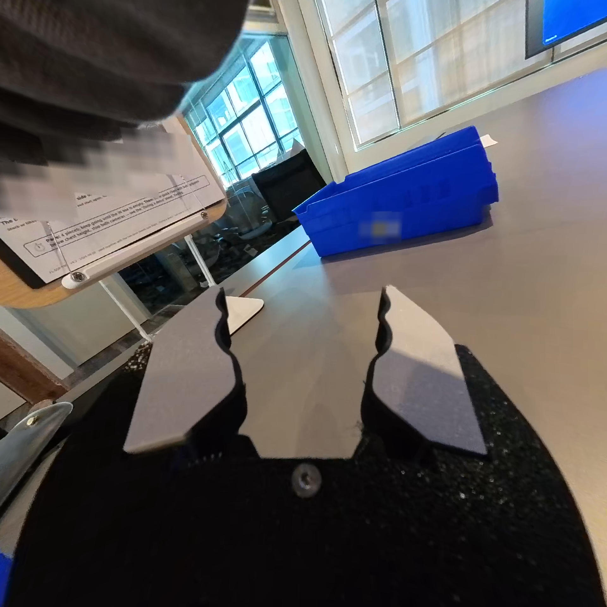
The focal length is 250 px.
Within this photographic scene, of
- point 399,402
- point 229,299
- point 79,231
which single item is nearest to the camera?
point 399,402

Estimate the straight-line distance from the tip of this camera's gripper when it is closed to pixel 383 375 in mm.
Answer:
78

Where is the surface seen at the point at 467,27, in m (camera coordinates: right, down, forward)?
(1.755, -2.953, 2.726)

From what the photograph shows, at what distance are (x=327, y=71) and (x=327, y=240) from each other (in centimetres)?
449.1

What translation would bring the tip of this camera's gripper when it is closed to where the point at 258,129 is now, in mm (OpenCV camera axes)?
(-857, -3302, 4701)

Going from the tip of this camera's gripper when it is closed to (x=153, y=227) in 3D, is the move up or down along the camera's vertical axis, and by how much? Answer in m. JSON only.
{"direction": "up", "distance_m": 0.104}

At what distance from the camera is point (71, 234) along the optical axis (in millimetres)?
314

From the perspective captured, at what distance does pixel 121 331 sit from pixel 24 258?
3.626 m

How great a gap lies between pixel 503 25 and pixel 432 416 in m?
4.299

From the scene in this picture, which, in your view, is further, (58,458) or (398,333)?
(398,333)

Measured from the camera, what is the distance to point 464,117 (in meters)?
3.082

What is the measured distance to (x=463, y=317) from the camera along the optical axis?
22.5 centimetres

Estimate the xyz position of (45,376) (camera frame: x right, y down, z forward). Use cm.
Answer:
(-182.7, 51.3, 180.0)

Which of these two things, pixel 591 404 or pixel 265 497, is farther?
pixel 591 404

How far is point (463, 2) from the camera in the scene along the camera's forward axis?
2646 millimetres

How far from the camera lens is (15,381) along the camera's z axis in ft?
5.588

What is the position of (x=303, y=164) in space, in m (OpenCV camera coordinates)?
(-0.003, -0.931, 1.711)

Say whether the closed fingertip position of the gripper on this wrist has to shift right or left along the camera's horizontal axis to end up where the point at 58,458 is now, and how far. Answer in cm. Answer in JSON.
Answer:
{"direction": "left", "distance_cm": 5.4}

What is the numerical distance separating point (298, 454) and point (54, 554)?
0.506ft

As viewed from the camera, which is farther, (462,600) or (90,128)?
(90,128)

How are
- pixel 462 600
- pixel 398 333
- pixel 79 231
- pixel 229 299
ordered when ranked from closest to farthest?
pixel 462 600 → pixel 398 333 → pixel 79 231 → pixel 229 299

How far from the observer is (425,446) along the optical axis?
60 millimetres

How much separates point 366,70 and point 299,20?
1.080 meters

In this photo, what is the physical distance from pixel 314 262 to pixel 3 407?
3.918m

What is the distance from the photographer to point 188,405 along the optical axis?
6.8 centimetres

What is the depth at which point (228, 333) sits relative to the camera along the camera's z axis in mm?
102

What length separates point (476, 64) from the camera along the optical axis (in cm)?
283.8
